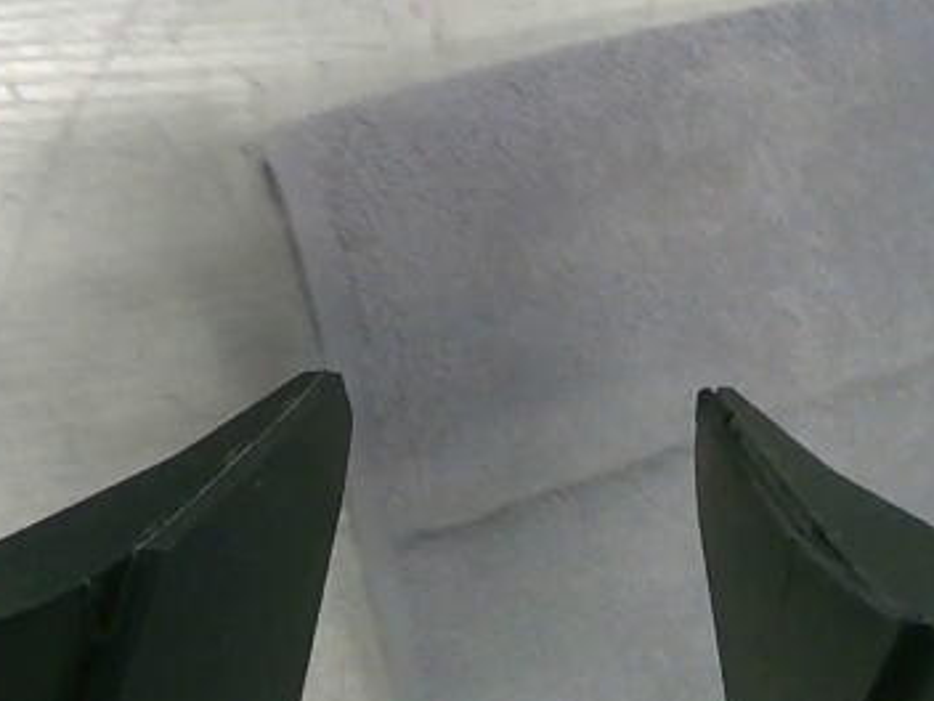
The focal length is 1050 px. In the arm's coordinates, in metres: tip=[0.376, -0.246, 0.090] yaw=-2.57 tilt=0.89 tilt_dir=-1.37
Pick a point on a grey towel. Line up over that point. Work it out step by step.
Grey towel: at (919, 208)
Going straight down, the gripper lands at: (387, 343)
Gap right in the picture ≈ 0.139 m
Gap up in the picture ≈ 0.029 m
Picture right, in the arm's axes = (cos(yaw), sin(yaw)) = (cos(-2.57), sin(-2.57)) = (-0.841, -0.541)
Picture up, in the arm's axes = (-sin(yaw), cos(yaw)) = (0.541, -0.841)
Move = gap right × picture right + gap up × picture up = 0.139 × (-0.841, -0.541) + 0.029 × (0.541, -0.841) = (-0.101, -0.100) m
New position = tip + move = (0.376, -0.246) + (-0.101, -0.100) = (0.275, -0.346) m
Distance to move = √((-0.101)² + (-0.100)²) = 0.142 m
Already lined up (within 0.02 m)? 0.142 ≥ 0.02, so no
